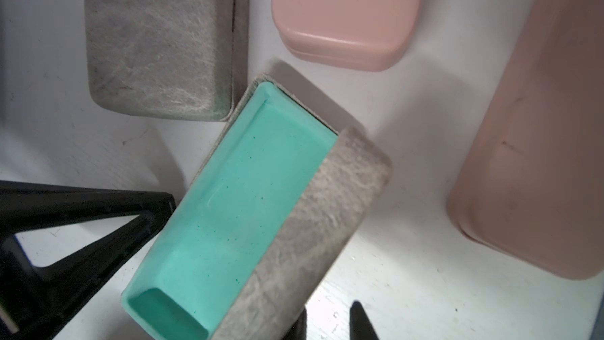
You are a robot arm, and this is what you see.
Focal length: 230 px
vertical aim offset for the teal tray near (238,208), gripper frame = Up by 14 millimetres
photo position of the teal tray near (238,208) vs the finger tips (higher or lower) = Higher
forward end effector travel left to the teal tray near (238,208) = 55 millimetres
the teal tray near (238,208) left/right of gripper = Left
